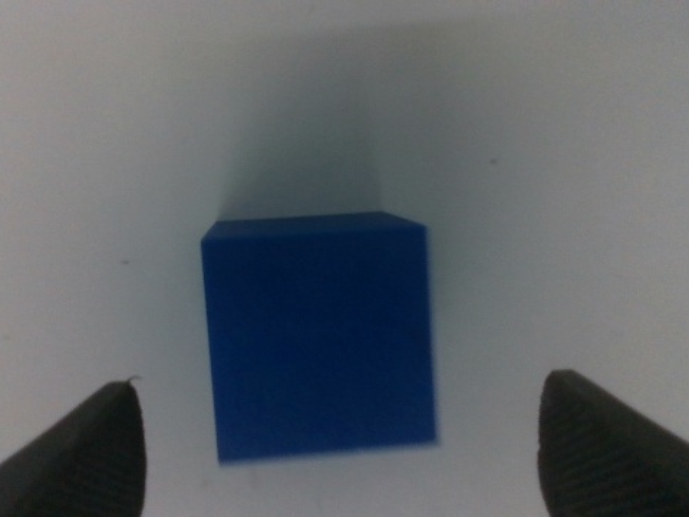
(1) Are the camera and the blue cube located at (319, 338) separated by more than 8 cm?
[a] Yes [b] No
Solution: a
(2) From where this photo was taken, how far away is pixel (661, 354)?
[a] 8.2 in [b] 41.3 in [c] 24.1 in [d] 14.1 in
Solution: a
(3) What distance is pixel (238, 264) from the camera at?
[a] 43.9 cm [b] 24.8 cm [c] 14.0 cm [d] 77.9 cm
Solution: c
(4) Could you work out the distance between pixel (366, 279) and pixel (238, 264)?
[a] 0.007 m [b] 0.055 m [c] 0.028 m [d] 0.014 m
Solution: c
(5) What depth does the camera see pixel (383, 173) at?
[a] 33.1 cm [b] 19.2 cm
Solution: b
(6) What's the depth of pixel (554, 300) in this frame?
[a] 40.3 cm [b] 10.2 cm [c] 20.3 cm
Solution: c
